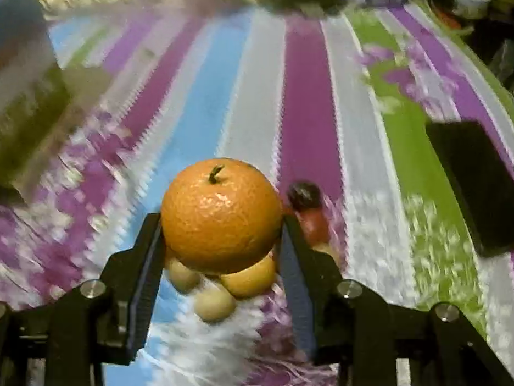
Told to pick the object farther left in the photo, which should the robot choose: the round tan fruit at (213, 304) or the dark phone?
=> the round tan fruit
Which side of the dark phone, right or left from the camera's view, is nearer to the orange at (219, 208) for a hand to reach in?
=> left
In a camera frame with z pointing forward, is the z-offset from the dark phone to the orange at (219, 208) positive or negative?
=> negative
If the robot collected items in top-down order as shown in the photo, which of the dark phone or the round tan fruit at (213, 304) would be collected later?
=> the round tan fruit
